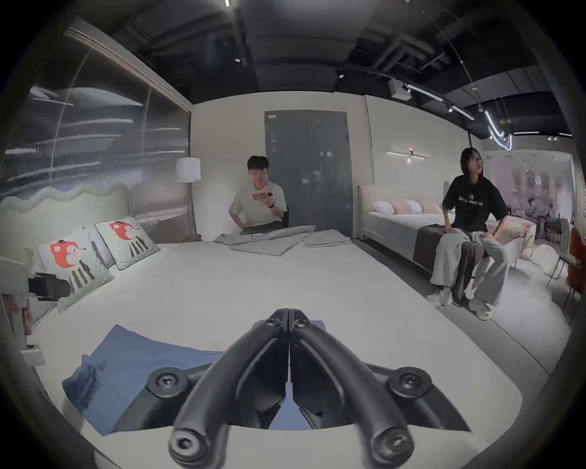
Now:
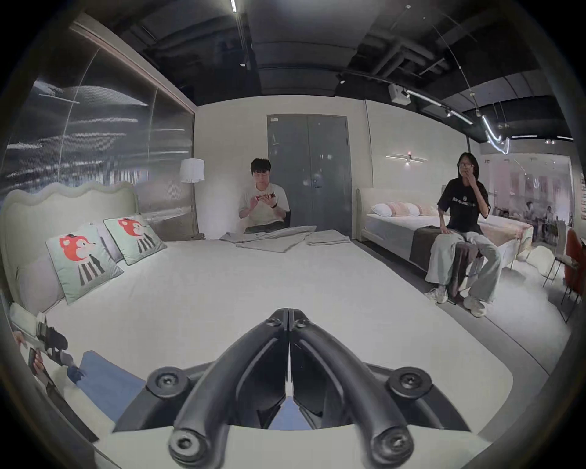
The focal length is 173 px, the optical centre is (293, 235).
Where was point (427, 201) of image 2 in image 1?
[429, 198]
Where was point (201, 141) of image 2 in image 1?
[198, 140]
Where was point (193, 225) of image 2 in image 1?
[189, 226]
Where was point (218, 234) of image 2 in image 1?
[214, 235]
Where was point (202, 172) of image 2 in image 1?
[198, 171]
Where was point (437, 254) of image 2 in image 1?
[443, 255]
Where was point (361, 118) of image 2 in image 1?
[361, 113]
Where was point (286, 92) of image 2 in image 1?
[284, 88]
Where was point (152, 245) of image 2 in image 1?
[145, 248]
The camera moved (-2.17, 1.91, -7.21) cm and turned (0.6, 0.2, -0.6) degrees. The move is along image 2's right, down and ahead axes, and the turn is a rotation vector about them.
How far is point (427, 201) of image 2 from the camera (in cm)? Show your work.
In image 1: (429, 198)
Lens distortion: too large to triangulate
Depth ≈ 280.7 cm
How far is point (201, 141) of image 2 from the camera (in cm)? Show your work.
In image 1: (198, 140)
Lens distortion: too large to triangulate
Depth ≈ 256.8 cm
